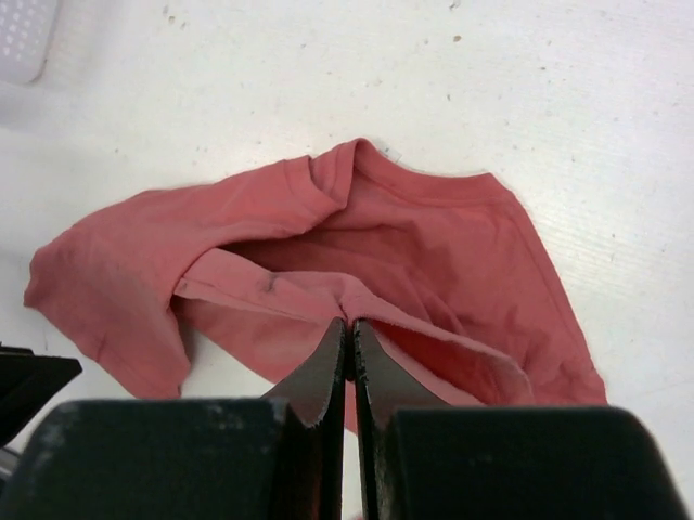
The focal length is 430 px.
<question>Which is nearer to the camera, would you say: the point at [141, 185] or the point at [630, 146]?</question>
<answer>The point at [630, 146]</answer>
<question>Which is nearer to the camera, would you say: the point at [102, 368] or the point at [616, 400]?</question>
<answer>The point at [616, 400]</answer>
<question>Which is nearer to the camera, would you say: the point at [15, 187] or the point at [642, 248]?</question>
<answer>The point at [642, 248]</answer>
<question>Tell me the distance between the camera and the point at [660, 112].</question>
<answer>31.0 centimetres</answer>
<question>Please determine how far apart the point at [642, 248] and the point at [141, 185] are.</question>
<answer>42.9 centimetres</answer>
